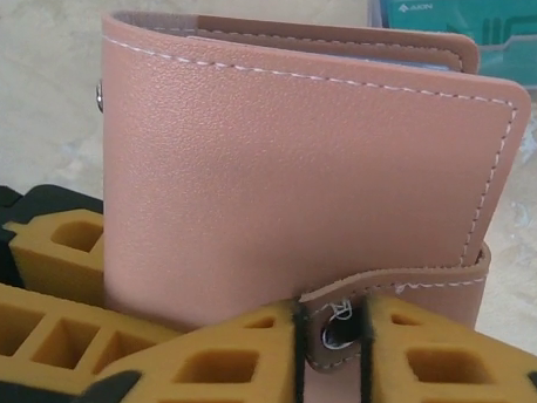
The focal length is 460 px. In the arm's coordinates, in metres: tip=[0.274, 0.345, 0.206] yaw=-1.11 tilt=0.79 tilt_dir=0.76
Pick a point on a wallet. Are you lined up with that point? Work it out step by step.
Wallet: at (300, 178)
Where the gripper would land, going straight down: (334, 319)
Gap right in the picture ≈ -0.001 m
Gap up in the picture ≈ 0.025 m
Picture right, in the arm's axes = (cos(yaw), sin(yaw)) = (cos(-1.11), sin(-1.11)) = (0.445, -0.896)
Picture up, in the arm's axes = (-sin(yaw), cos(yaw)) = (0.896, 0.445)
Move = gap right * picture right + gap up * picture up = -0.001 * (0.445, -0.896) + 0.025 * (0.896, 0.445) = (0.022, 0.012) m
Target = tip + move = (0.274, 0.345) + (0.022, 0.012) = (0.296, 0.357) m
Distance to move = sqrt(0.022^2 + 0.012^2) = 0.025 m
Lined up (within 0.02 m)? 0.025 >= 0.02, so no
